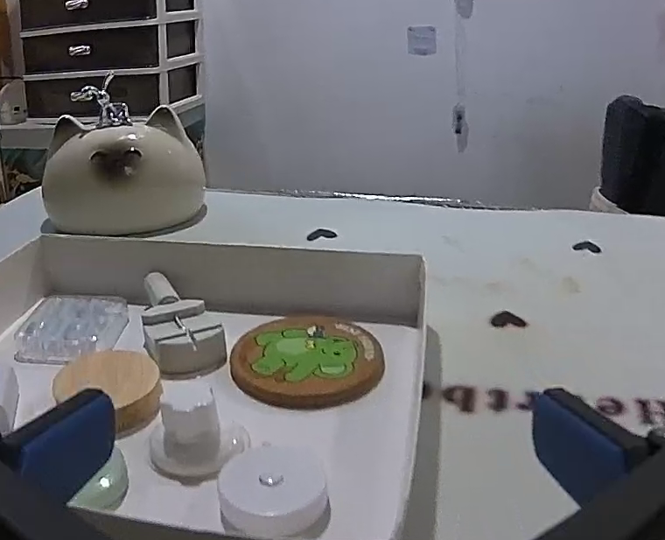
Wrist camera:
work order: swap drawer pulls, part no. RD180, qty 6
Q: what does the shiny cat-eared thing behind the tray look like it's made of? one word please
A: ceramic
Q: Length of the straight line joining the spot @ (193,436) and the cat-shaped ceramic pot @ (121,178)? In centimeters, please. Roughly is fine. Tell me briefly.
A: Just about 37 cm.
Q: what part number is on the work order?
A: part no. RD180
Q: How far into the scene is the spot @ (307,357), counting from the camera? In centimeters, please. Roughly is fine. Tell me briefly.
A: It's roughly 41 cm from the lens.
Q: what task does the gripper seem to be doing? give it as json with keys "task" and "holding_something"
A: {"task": "reaching toward small items in a white tray", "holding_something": false}
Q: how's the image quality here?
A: a bit soft and grainy
